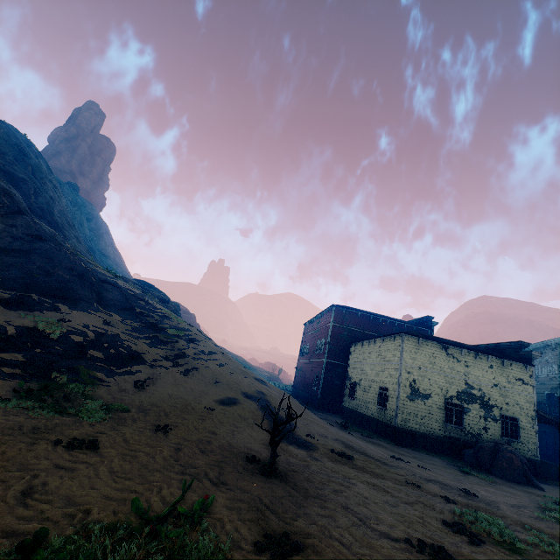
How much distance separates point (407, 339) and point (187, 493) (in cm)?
1811

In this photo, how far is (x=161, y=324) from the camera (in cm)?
1972

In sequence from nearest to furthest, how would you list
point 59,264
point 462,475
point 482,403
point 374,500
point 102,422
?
point 374,500 < point 102,422 < point 462,475 < point 59,264 < point 482,403

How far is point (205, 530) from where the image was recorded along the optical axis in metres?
4.25

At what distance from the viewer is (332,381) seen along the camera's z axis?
2945 cm

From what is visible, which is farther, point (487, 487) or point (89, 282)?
point (89, 282)

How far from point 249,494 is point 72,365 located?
9328 mm

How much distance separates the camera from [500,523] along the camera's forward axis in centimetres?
732

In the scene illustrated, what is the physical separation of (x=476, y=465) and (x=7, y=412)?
70.4ft

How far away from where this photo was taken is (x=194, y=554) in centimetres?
354

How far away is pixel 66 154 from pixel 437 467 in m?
94.5

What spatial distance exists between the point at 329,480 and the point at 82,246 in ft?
115

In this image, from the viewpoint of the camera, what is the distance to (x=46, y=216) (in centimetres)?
2752

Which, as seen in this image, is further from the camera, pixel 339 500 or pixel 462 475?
pixel 462 475

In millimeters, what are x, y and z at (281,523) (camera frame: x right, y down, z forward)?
(23, 4290, 4930)

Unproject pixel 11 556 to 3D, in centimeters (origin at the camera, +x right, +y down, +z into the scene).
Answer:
(-281, 290, 293)

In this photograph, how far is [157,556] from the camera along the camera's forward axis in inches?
136

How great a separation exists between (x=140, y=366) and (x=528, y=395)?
83.4ft

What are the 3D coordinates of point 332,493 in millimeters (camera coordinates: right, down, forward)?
(1306, 5258, 6910)

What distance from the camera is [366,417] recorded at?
22359 millimetres

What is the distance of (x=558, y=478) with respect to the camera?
60.1ft

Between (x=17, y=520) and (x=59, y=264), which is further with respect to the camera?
(x=59, y=264)

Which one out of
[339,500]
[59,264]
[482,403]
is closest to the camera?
[339,500]
